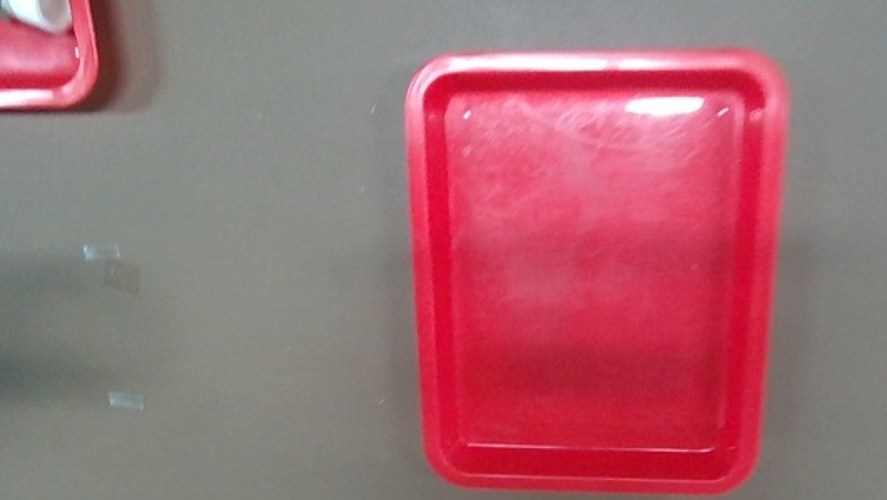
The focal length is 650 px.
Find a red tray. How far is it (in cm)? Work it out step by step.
Position in the image: (595, 189)
Edges: (597, 54), (597, 489)
Apparent span = 489 - 54 = 435 px
Actual span ≈ 32.8 cm
Depth = focal length · actual span / apparent span = 650 · 32.8 / 435 = 49.0 cm
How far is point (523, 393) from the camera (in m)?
0.534
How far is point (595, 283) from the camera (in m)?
0.506
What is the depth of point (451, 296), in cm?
51.6
